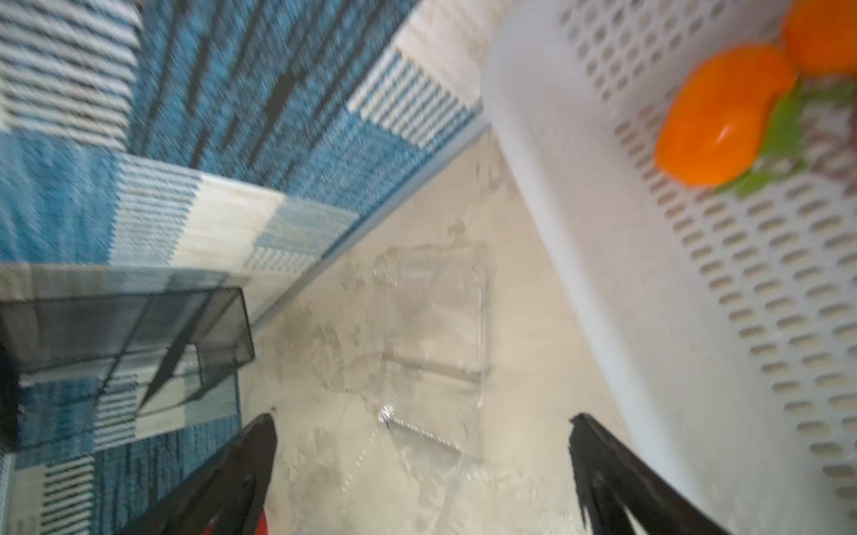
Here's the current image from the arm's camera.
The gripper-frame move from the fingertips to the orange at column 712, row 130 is fourteen centimetres right, eight centimetres up and nine centimetres forward.
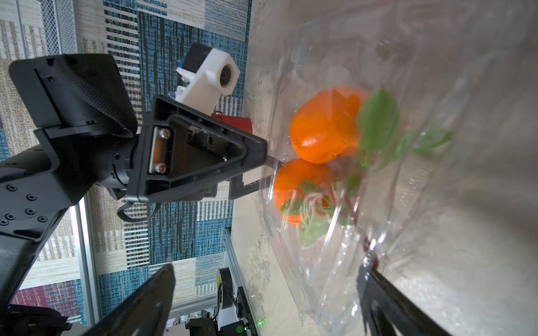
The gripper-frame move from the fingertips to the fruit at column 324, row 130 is four centimetres right, five centimetres up and eight centimetres forward.
